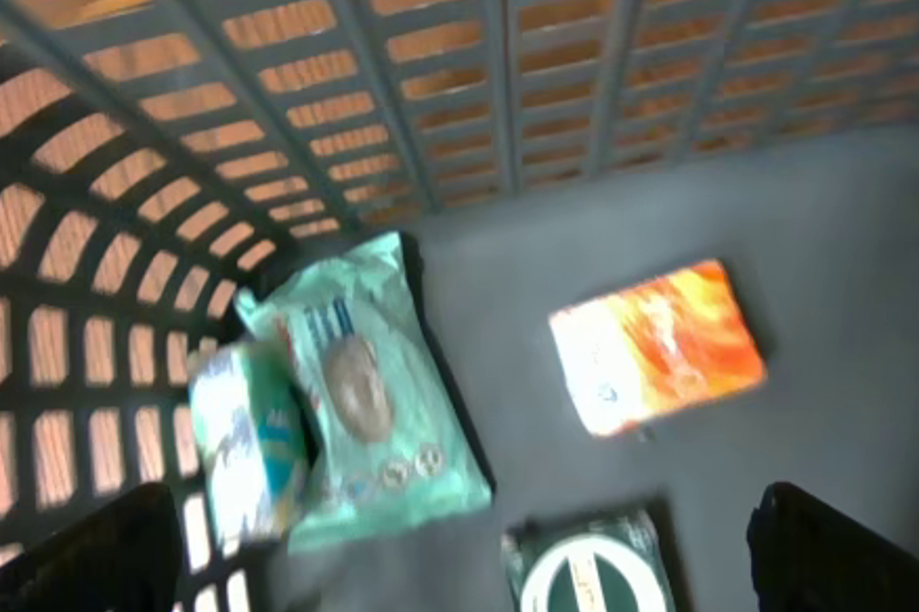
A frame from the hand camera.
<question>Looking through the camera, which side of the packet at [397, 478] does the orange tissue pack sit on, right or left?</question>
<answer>Right</answer>
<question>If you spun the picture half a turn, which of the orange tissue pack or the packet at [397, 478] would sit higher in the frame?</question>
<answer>The packet</answer>
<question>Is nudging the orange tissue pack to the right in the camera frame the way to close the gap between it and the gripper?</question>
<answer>No</answer>
